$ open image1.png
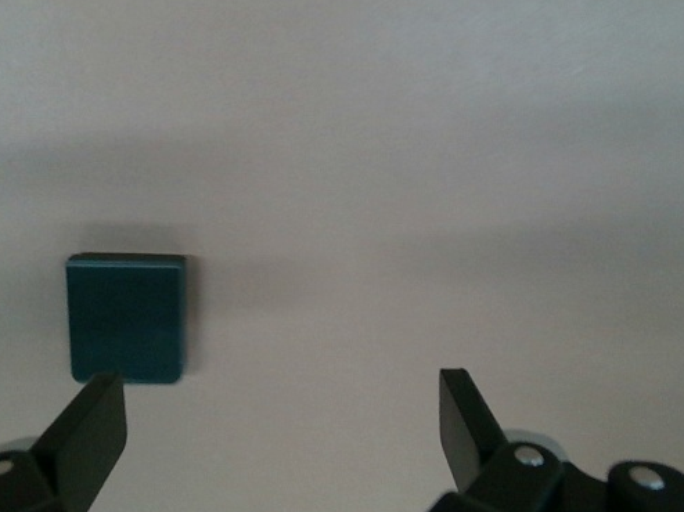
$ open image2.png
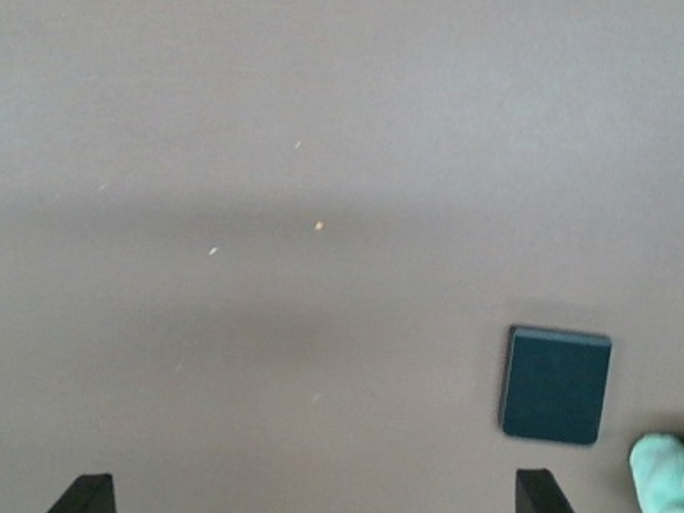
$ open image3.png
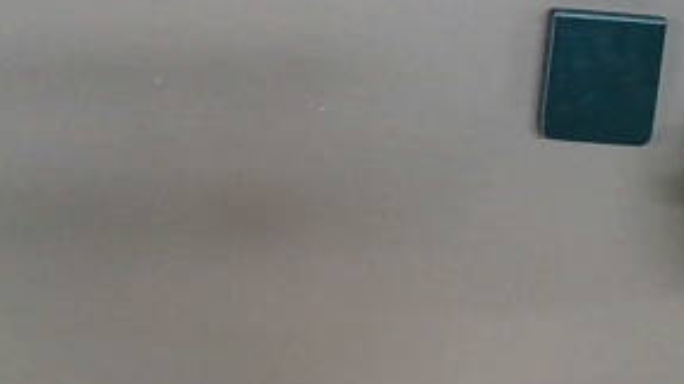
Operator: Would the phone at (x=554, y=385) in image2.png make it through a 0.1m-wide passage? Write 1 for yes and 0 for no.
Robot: 1
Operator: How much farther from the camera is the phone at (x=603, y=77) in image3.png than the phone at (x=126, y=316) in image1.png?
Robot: 0.258m
